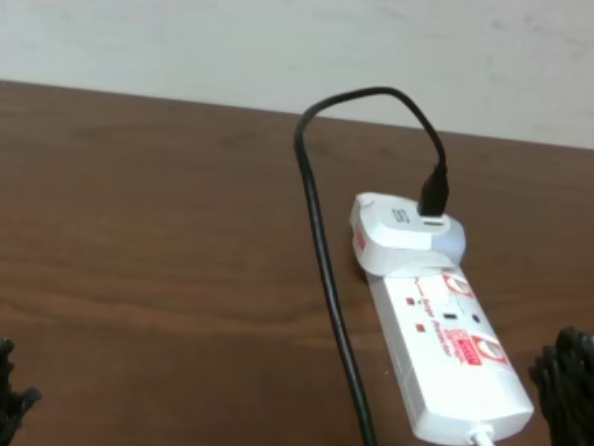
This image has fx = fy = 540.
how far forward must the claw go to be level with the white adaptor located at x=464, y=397 Close to 13.3 cm.
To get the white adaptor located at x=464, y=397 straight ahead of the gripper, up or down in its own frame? Move down.
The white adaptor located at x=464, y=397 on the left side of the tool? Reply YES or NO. NO
